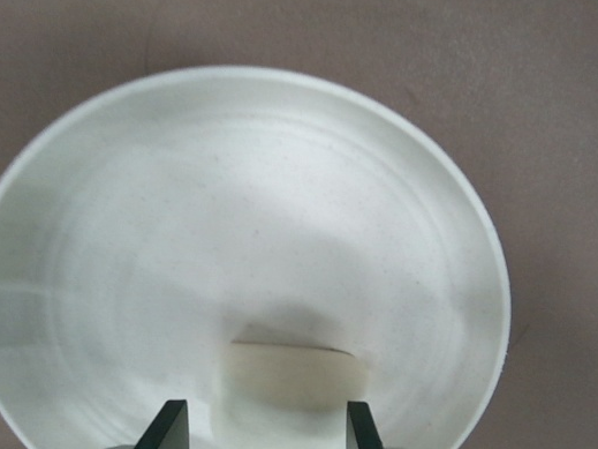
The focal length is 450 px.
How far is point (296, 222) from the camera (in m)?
0.17
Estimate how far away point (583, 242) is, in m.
0.17
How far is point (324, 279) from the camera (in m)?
0.18
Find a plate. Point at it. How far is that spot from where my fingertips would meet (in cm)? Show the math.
Where the fingertips would meet: at (265, 440), depth ≈ 16.4 cm
Plate: at (152, 221), depth ≈ 16.6 cm
Forward = object depth − fingertip depth = 16.6 − 16.4 = 0.2 cm
Right of the fingertips ≈ -4.2 cm
Down from the fingertips ≈ -8.1 cm
Distance = √(forward² + right² + down²) = √(0.2² + (-4.2)² + (-8.1)²) = 9.1 cm
